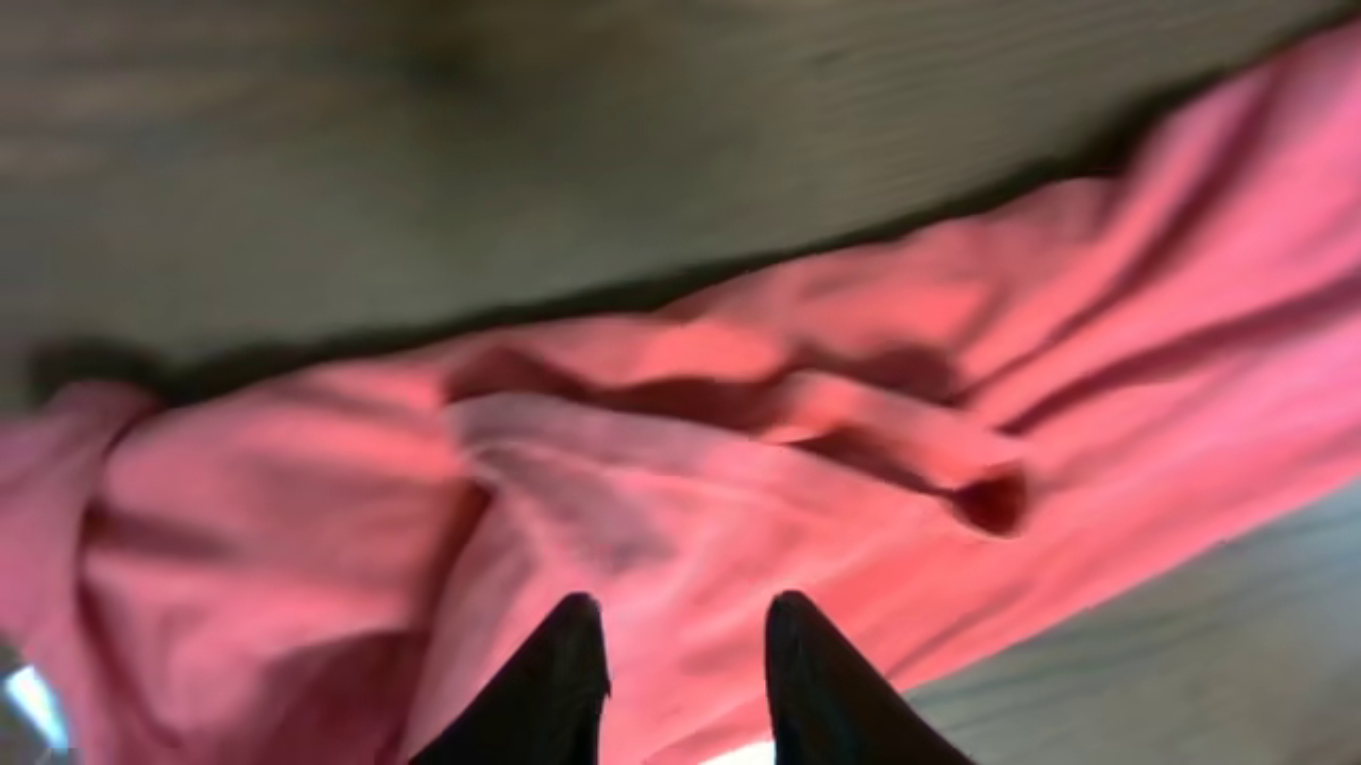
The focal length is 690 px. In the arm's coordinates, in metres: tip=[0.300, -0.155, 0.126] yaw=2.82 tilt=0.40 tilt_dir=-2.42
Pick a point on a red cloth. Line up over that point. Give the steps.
Red cloth: at (636, 468)
Going straight down, the gripper lands at: (603, 456)
Offset right in the picture ≈ 0.010 m
Offset up in the picture ≈ -0.003 m
Picture right, in the arm's axes = (cos(yaw), sin(yaw)) = (cos(2.82), sin(2.82)) = (-0.949, 0.316)
Picture up, in the arm's axes = (-sin(yaw), cos(yaw)) = (-0.316, -0.949)
Move = offset right × picture right + offset up × picture up = 0.010 × (-0.949, 0.316) + (-0.003) × (-0.316, -0.949) = (-0.009, 0.006) m
New position = tip + move = (0.300, -0.155) + (-0.009, 0.006) = (0.291, -0.149) m
Length of the move = √((-0.009)² + 0.006²) = 0.011 m
Lined up before the move (within 0.02 m)? 0.011 < 0.02, so yes
